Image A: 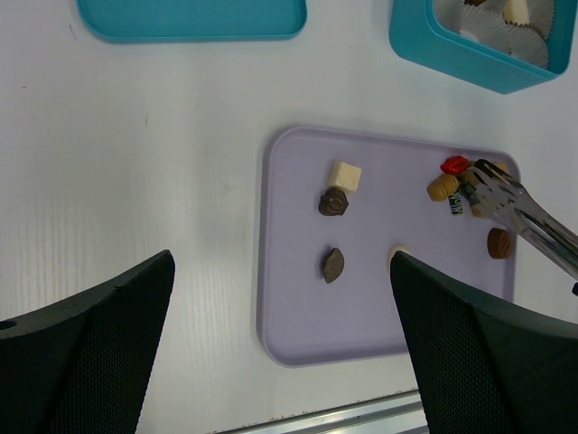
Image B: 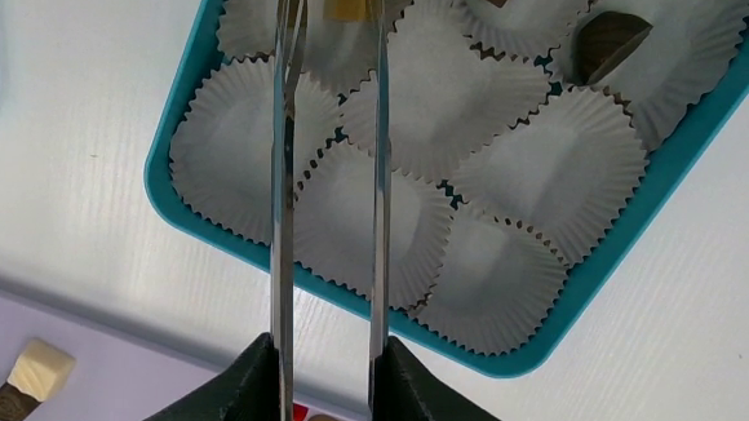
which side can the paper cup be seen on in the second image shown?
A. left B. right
A.
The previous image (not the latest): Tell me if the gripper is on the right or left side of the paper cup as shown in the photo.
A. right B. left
B.
